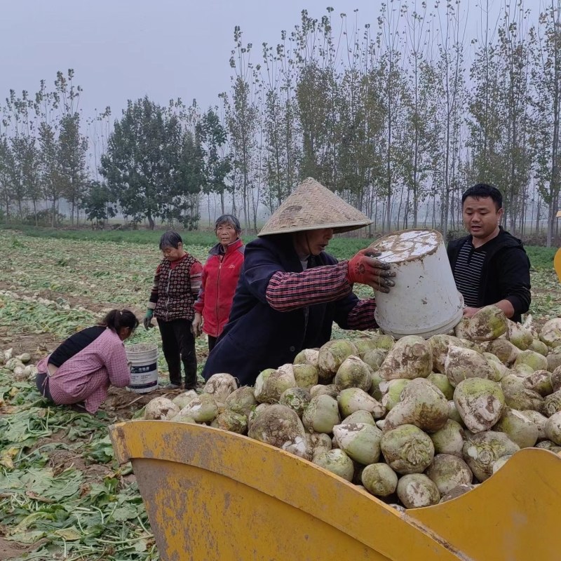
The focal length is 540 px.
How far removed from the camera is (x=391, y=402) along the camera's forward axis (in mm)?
2084

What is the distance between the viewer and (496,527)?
140cm

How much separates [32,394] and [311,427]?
478 centimetres

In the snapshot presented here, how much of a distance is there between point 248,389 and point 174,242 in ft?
13.3

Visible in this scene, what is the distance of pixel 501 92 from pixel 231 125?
16942mm

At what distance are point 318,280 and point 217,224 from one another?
310cm

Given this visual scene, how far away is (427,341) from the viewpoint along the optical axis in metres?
2.34

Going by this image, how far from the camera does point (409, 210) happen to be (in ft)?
94.0

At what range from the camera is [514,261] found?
153 inches

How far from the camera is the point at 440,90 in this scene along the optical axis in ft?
86.7

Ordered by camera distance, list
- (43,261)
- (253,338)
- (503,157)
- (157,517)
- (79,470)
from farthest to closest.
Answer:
(503,157) → (43,261) → (79,470) → (253,338) → (157,517)

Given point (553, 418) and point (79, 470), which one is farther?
point (79, 470)

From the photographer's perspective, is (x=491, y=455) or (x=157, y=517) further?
(x=157, y=517)

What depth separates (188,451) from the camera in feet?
6.57

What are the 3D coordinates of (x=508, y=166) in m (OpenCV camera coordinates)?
(9.28, -4.65, 22.17)

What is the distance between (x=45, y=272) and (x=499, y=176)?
17188 mm

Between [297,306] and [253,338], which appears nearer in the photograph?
[297,306]

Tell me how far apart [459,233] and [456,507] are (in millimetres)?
26672

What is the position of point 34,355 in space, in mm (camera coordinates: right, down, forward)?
(-3451, 1056, 7613)

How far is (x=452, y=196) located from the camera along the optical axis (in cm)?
2642

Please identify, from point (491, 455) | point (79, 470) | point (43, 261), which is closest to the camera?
point (491, 455)

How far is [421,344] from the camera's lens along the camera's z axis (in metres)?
2.18

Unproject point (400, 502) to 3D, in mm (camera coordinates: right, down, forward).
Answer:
(397, 737, 1806)
